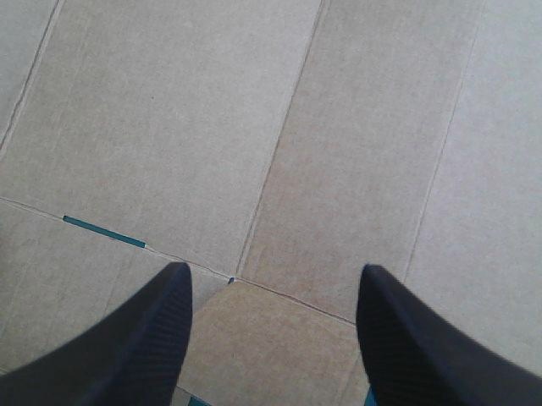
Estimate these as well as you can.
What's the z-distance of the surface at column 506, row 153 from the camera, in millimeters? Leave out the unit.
282

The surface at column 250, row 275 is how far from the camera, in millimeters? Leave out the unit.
295

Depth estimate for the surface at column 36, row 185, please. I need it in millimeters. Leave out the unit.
320

